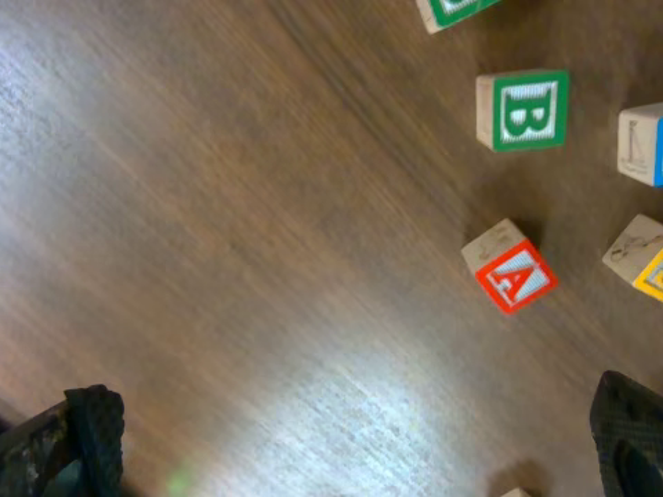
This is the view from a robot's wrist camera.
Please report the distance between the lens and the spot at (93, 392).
3.4in.
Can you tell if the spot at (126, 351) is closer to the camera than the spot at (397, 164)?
No.
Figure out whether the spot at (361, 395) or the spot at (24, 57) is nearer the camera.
The spot at (24, 57).
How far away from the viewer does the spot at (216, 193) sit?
9.4in.
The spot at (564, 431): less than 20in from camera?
Yes.
